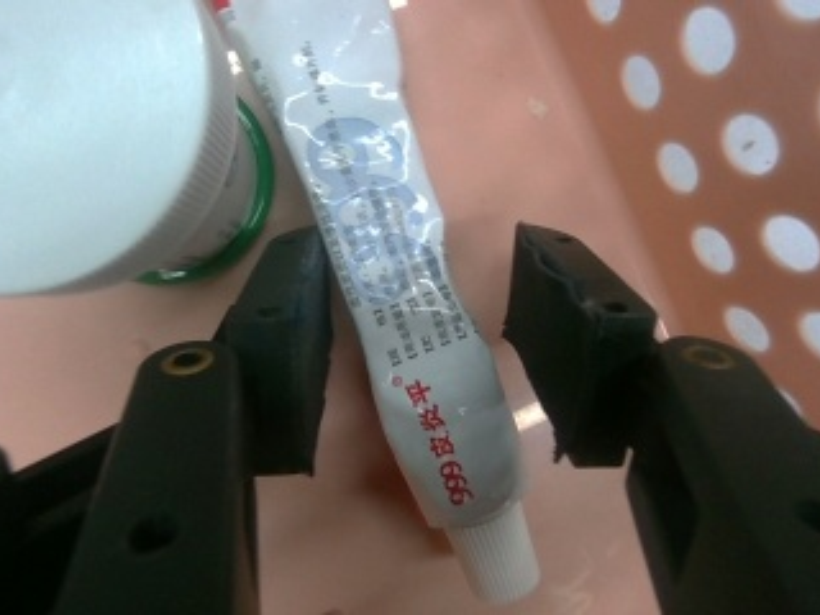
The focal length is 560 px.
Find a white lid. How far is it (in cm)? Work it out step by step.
Location: (493, 544)
Opposite edges: (465, 571), (532, 545)
Span in the image = sqrt((532 - 465)**2 + (571 - 545)**2) = 72 px
Real span ~ 1.3 cm
Depth = focal length * real span / span in the image = 560 * 1.3 / 72 = 10.1 cm
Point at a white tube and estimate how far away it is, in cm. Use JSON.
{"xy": [319, 49], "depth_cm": 9.1}
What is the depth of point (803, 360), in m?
0.086
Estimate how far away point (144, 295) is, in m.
0.105
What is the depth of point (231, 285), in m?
0.105
